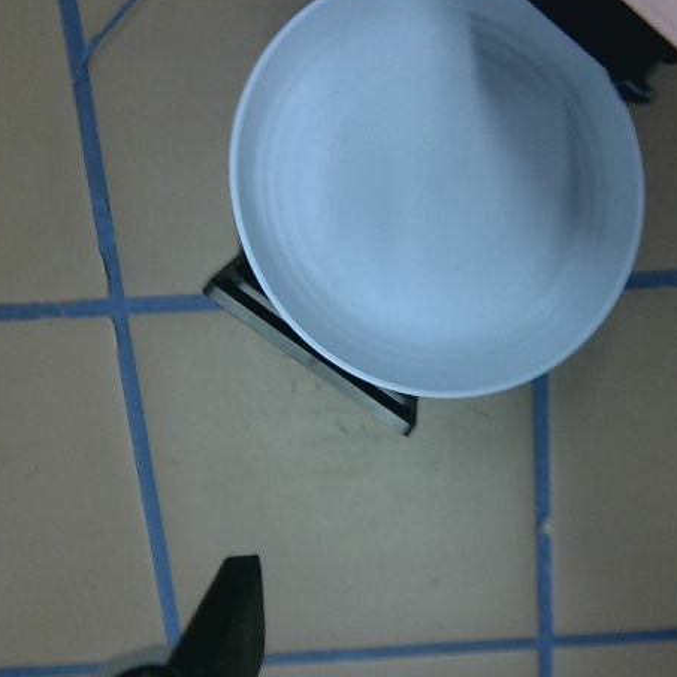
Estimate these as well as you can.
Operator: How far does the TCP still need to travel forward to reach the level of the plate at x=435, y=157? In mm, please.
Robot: 221 mm
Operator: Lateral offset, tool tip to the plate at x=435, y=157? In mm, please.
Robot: Left: 3 mm
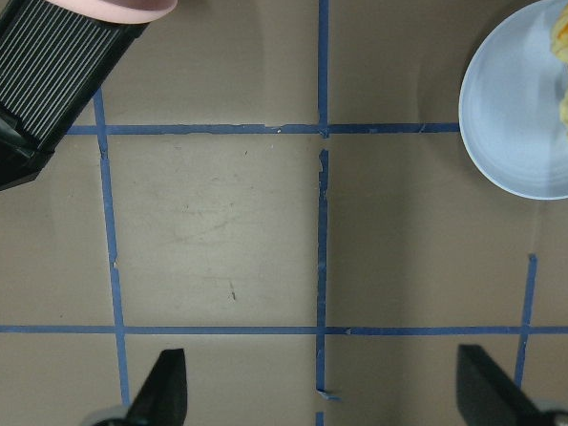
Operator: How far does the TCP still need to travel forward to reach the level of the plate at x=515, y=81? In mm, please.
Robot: 317 mm
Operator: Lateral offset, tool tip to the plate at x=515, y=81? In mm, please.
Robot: Right: 225 mm
